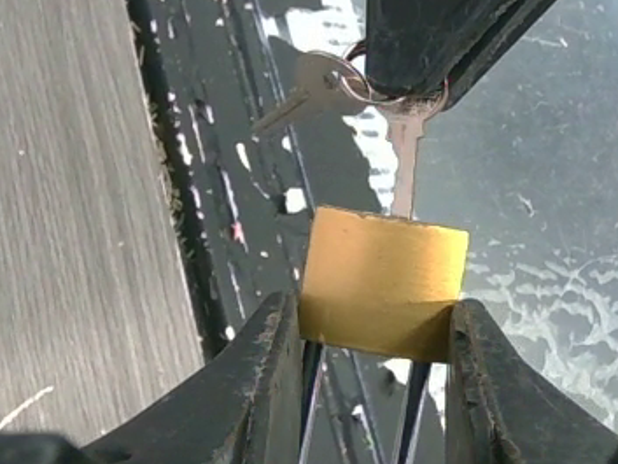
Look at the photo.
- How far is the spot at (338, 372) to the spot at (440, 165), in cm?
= 14.5
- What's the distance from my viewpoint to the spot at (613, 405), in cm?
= 45.5
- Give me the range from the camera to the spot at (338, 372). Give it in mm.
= 361
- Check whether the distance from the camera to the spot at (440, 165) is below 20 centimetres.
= no
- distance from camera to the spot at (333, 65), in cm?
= 14.1
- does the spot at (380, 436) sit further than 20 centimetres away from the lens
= yes
